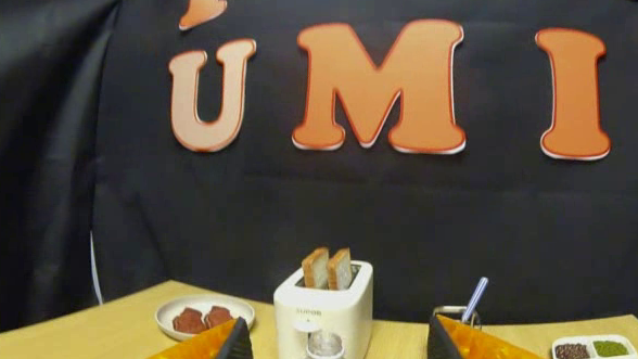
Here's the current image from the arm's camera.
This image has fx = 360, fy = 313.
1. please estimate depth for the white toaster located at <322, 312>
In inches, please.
16.1
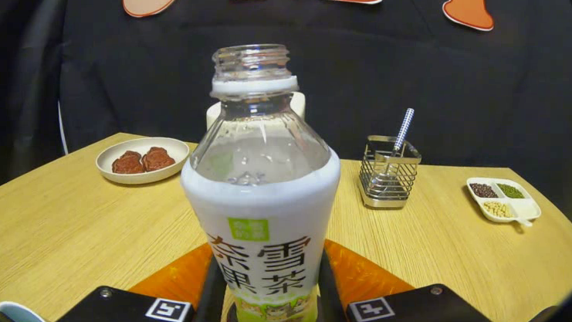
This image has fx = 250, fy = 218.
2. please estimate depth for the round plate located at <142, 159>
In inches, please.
15.8
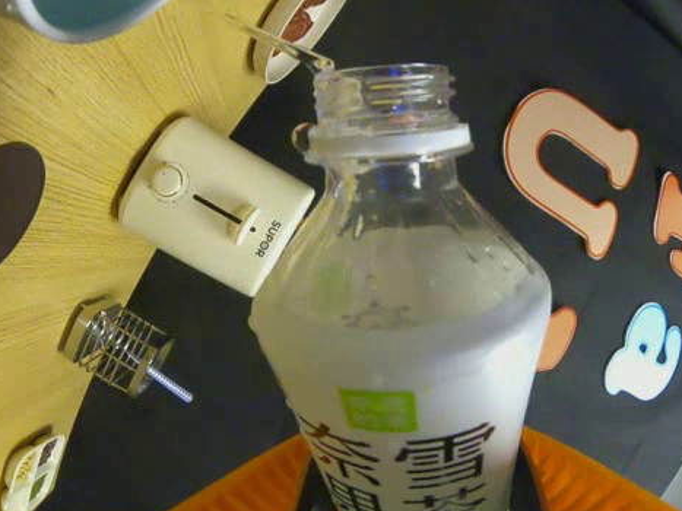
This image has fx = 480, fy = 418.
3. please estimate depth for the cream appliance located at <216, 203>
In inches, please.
15.2
